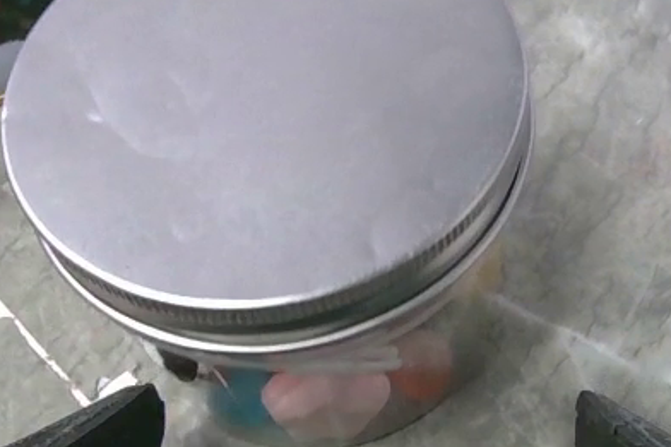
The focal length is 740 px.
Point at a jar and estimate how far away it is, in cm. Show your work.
Position in the image: (266, 110)
Endpoints: (4, 109), (507, 217)
Size in the image = √((507 − 4)² + (217 − 109)²) = 514 px
Actual size ≈ 7.9 cm
Distance = focal length × actual size / size in the image = 740 × 7.9 / 514 = 11.4 cm
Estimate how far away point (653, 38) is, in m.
0.204
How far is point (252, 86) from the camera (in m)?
0.113
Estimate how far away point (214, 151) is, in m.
0.107
